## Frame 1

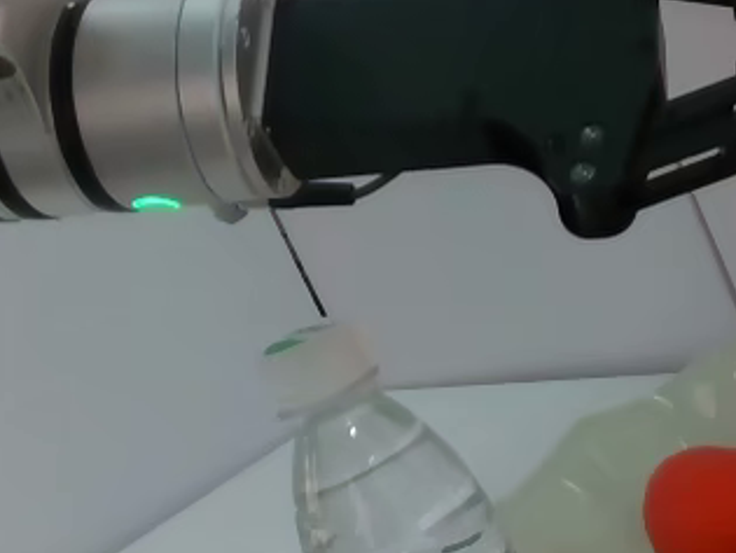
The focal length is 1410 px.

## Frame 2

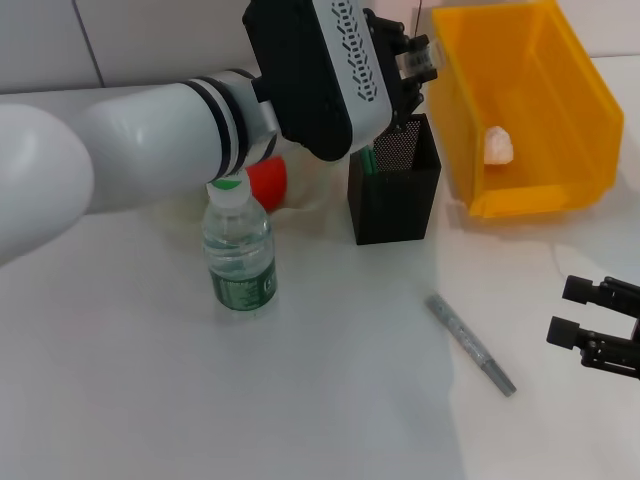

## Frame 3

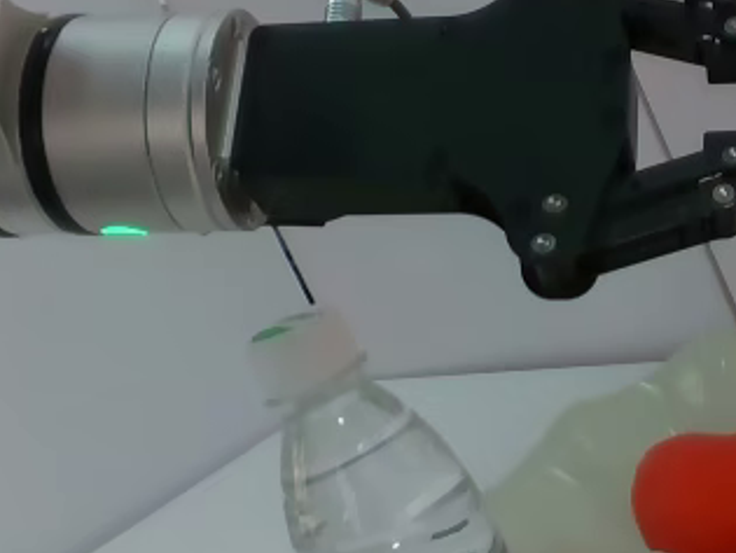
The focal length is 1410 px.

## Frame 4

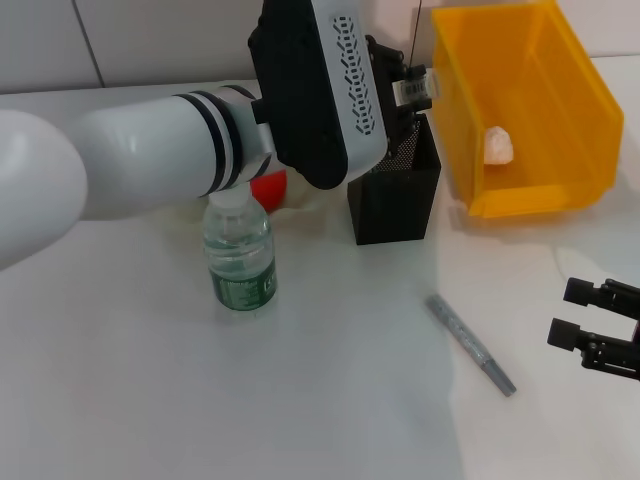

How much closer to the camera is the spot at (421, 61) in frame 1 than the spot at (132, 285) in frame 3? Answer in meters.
0.693 meters
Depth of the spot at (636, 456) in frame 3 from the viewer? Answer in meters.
about 0.608 meters
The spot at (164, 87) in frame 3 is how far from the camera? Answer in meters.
about 0.321 meters
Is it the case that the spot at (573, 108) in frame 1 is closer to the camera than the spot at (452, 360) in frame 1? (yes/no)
yes
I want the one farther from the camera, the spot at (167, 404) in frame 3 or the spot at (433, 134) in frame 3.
the spot at (167, 404) in frame 3
